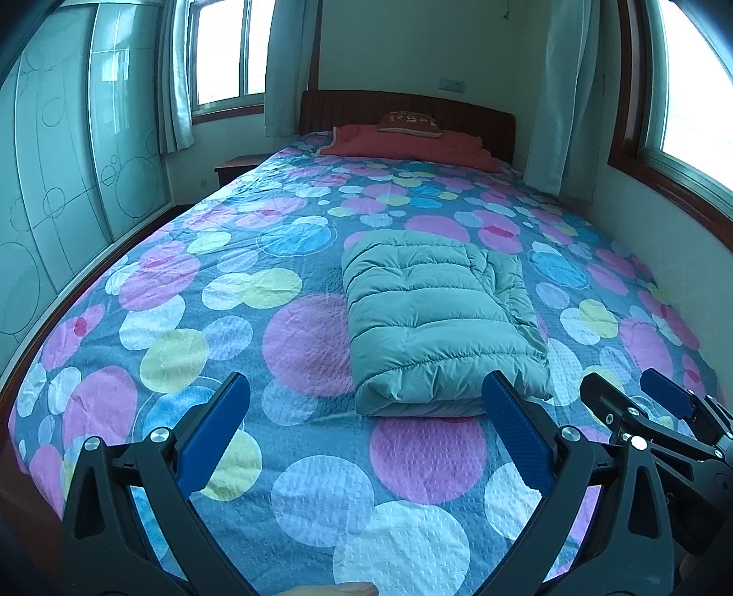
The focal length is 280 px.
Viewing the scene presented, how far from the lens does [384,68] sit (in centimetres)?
142.4

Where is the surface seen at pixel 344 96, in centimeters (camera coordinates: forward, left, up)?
(150.7, 14.9, 130.8)

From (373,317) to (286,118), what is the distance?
5.704 feet

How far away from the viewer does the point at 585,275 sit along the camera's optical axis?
51.5cm

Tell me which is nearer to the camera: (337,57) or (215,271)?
(215,271)

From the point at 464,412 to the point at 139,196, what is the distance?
2.514 m

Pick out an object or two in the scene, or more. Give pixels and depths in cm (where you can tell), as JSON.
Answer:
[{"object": "pale green puffer jacket", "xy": [440, 321], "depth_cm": 27.9}, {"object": "small brown cushion", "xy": [410, 123], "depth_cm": 130.7}, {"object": "red pillow", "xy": [412, 147], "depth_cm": 130.7}, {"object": "wooden headboard", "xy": [481, 119], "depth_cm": 149.9}, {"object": "sliding wardrobe", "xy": [68, 161]}]

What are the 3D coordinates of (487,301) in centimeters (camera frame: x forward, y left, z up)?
(31.2, -14.2, -0.6)

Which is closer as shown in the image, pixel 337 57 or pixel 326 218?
pixel 326 218

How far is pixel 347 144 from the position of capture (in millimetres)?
1380

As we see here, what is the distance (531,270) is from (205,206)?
0.875 metres

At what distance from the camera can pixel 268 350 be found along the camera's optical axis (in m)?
0.326

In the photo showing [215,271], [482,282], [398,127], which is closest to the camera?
[482,282]

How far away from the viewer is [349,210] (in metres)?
0.696

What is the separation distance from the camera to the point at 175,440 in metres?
0.062

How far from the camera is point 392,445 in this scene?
24.7 cm

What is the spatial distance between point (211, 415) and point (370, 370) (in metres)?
0.179

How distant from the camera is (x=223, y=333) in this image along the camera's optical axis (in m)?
0.338
